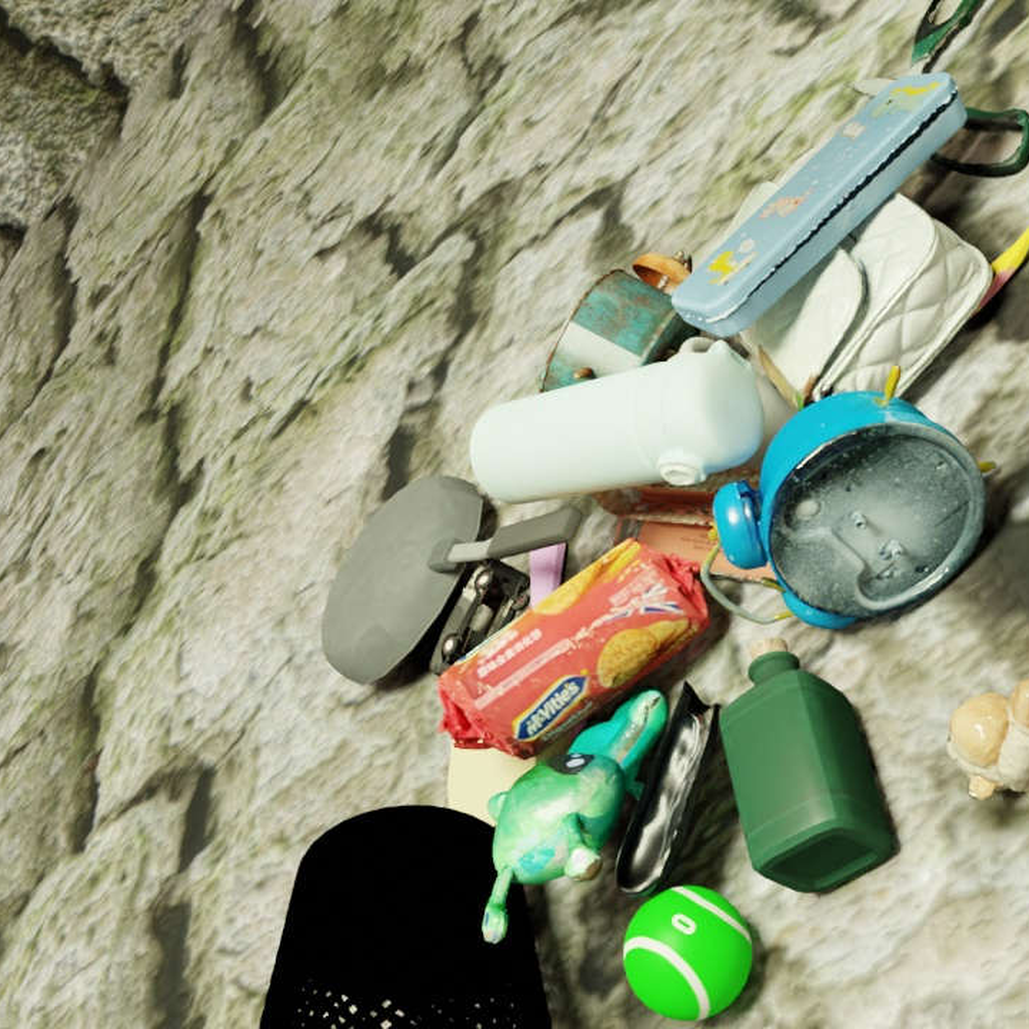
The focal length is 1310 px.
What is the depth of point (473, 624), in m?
0.92
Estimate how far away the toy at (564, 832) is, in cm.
72.7
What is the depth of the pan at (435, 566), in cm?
93.8
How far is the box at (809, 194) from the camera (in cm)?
75.5
